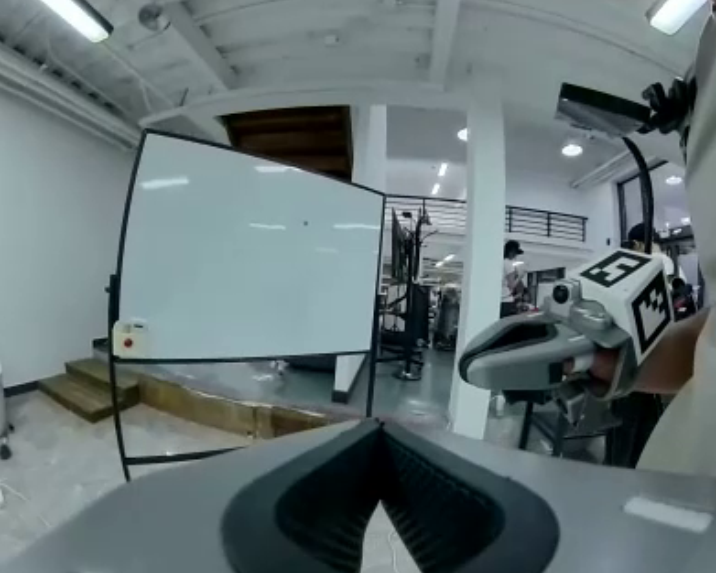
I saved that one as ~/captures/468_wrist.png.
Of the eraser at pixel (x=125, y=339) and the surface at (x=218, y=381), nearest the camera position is the eraser at pixel (x=125, y=339).
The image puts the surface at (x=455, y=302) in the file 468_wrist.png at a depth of fourteen feet.
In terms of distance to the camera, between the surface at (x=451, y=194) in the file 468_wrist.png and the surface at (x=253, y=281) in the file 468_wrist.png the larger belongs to the surface at (x=451, y=194) in the file 468_wrist.png.
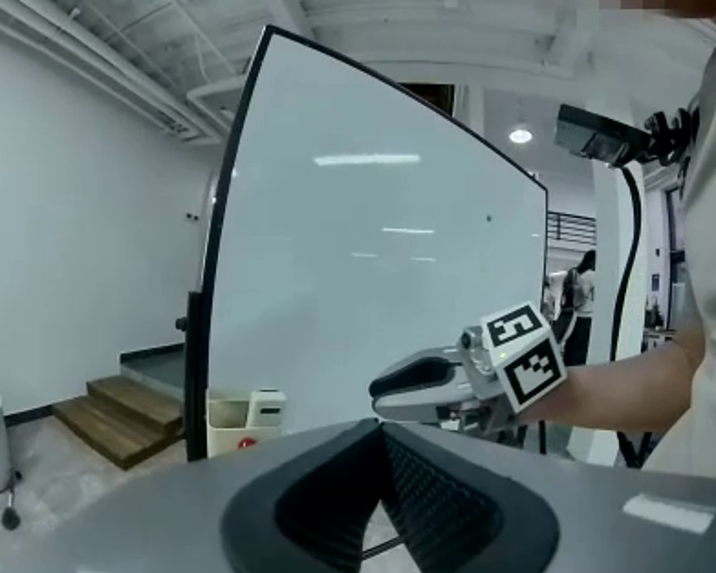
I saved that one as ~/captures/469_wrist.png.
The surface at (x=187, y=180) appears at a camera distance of nine feet.
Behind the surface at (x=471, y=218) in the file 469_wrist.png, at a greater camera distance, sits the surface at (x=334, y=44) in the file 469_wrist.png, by three feet.
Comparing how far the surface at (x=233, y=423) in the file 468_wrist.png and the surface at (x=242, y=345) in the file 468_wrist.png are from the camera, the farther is the surface at (x=233, y=423) in the file 468_wrist.png.
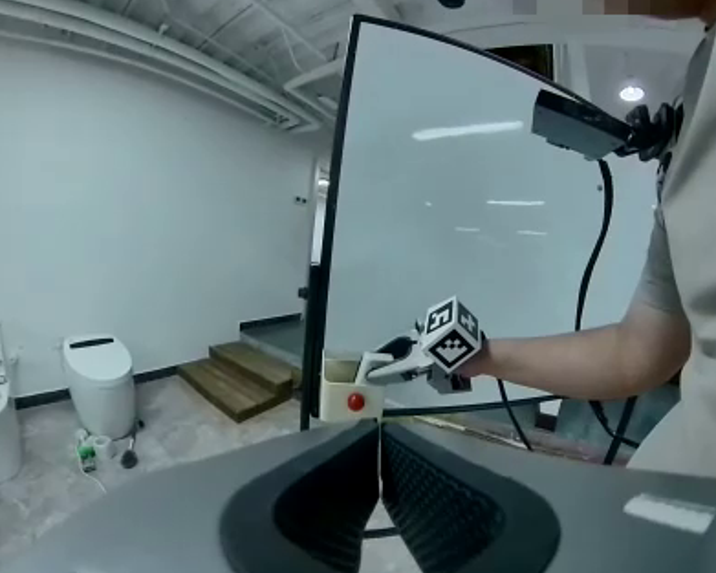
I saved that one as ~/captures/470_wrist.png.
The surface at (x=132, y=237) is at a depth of six feet.
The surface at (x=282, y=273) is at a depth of eleven feet.
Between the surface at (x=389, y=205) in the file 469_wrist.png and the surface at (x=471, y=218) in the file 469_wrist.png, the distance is one foot.
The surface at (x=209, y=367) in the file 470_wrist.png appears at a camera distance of seven feet.
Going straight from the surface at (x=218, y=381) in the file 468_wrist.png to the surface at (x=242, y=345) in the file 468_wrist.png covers five feet.
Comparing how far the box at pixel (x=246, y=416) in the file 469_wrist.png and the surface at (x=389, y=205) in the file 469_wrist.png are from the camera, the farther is the surface at (x=389, y=205) in the file 469_wrist.png.
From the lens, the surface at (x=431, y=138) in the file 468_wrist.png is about sixteen feet away.
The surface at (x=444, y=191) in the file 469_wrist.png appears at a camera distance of two feet.
